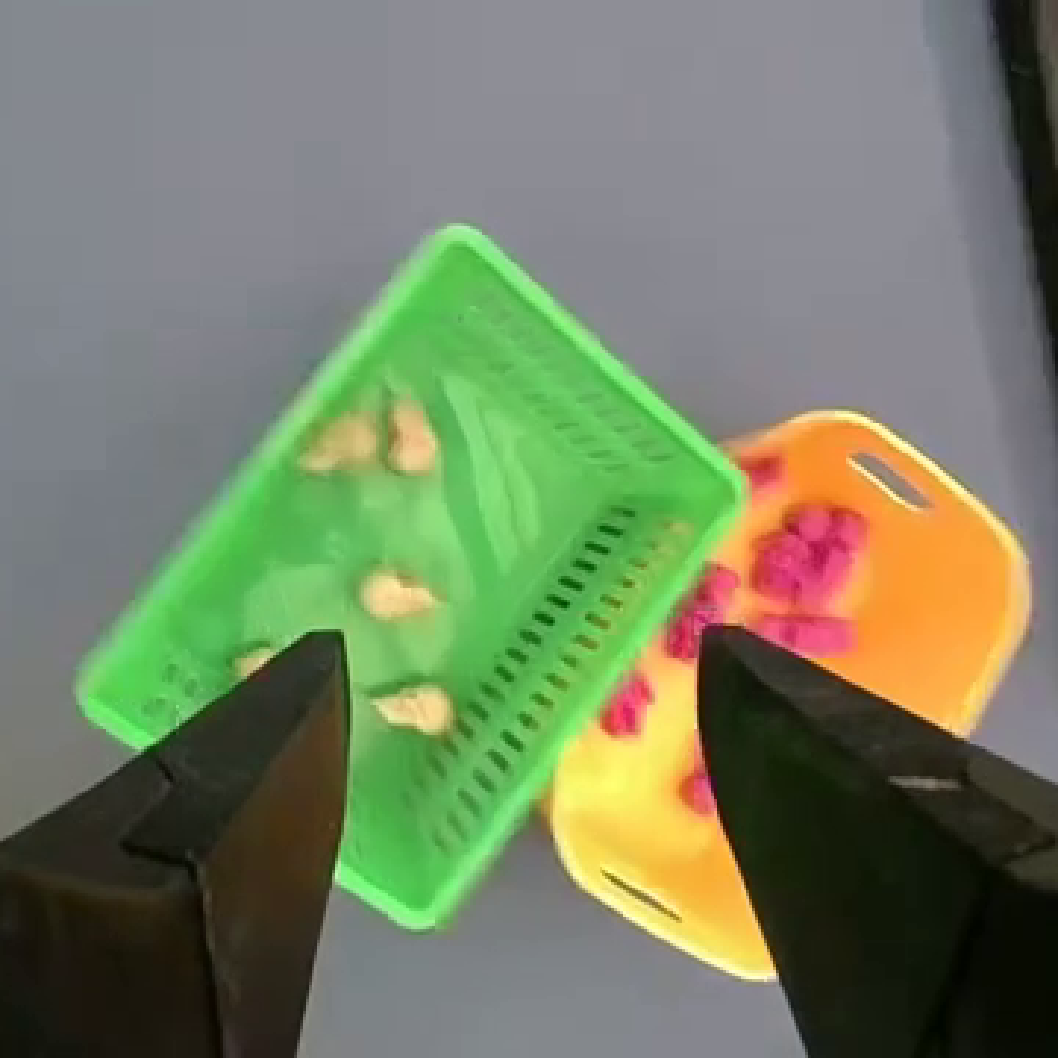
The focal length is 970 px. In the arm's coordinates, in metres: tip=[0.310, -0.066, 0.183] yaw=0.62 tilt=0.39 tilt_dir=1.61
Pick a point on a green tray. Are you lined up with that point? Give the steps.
Green tray: at (562, 524)
Where the gripper would land: (329, 568)
Offset right in the picture ~ 0.075 m
Offset up in the picture ~ 0.012 m
Picture right, in the arm's axes = (cos(yaw), sin(yaw)) = (cos(0.62), sin(0.62)) = (0.814, 0.581)
Picture up, in the arm's axes = (-sin(yaw), cos(yaw)) = (-0.581, 0.814)
Move = offset right * picture right + offset up * picture up = 0.075 * (0.814, 0.581) + 0.012 * (-0.581, 0.814) = (0.054, 0.053) m
Target = tip + move = (0.310, -0.066) + (0.054, 0.053) = (0.364, -0.013) m
Distance to move = sqrt(0.054**2 + 0.053**2) = 0.076 m
Lined up (within 0.02 m)? 0.076 >= 0.02, so no
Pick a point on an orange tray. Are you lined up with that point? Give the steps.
Orange tray: at (648, 856)
Where the gripper would land: (329, 568)
Offset right in the picture ~ 0.105 m
Offset up in the picture ~ -0.098 m
Picture right, in the arm's axes = (cos(yaw), sin(yaw)) = (cos(0.62), sin(0.62)) = (0.814, 0.581)
Picture up, in the arm's axes = (-sin(yaw), cos(yaw)) = (-0.581, 0.814)
Move = offset right * picture right + offset up * picture up = 0.105 * (0.814, 0.581) + (-0.098) * (-0.581, 0.814) = (0.142, -0.019) m
Target = tip + move = (0.310, -0.066) + (0.142, -0.019) = (0.452, -0.085) m
Distance to move = sqrt(0.142**2 + (-0.019)**2) = 0.143 m
Lined up (within 0.02 m)? 0.143 >= 0.02, so no
